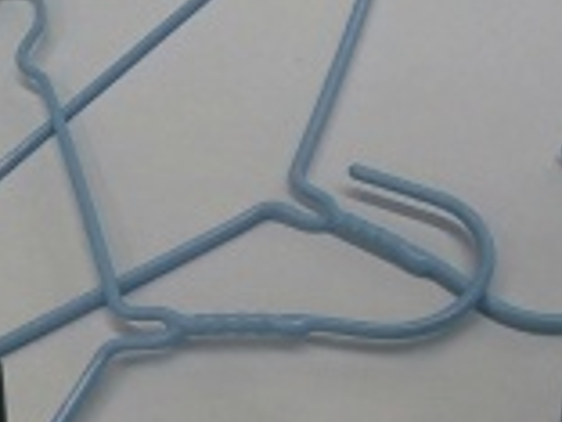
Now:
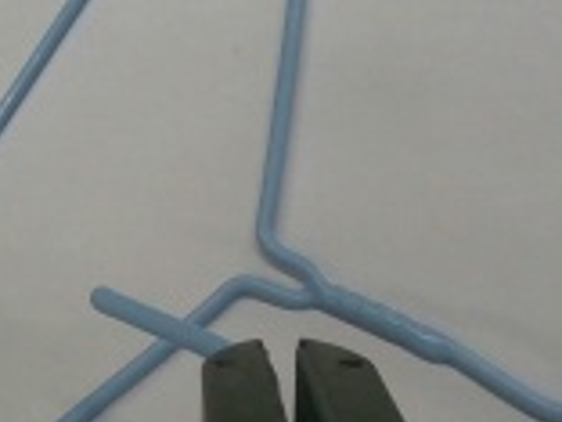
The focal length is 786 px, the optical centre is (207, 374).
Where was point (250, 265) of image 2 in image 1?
[278, 196]
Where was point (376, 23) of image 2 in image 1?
[412, 47]
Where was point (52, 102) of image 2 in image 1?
[141, 78]
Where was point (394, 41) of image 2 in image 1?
[425, 60]
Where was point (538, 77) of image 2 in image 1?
[535, 91]
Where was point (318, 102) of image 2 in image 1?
[357, 94]
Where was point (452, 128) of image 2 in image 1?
[461, 118]
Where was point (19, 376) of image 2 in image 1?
[68, 260]
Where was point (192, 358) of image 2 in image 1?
[217, 258]
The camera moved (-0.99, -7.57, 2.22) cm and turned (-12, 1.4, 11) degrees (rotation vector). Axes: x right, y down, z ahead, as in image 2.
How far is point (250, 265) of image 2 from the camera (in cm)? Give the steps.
Match in image 1: (278, 196)
Lens distortion: small
With the camera's turn undone = (278, 196) rotated by (12, -1.4, -11) degrees = (209, 3)
Parallax in y = 3 - 265 = -262 px
Pixels from centre = 3 - 374 = -371 px
Depth = (focal length * move down - pixels from centre * move ahead) / parallax = (786 * (-7.57) - (-371) * 2.22) / (-262) = (-5950.02 - (-823.62)) / (-262) = -5126.4 / (-262) = 19.6 cm
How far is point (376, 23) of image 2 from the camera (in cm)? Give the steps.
Match in image 1: (412, 47)
Lens distortion: small
With the camera's turn undone = (412, 47) rotated by (12, -1.4, -11) degrees = (325, -202)
Parallax in y = -202 - 23 = -225 px
Pixels from centre = -202 - 374 = -576 px
Depth = (focal length * move down - pixels from centre * move ahead) / parallax = (786 * (-7.57) - (-576) * 2.22) / (-225) = (-5950.02 - (-1278.72)) / (-225) = -4671.3 / (-225) = 20.8 cm
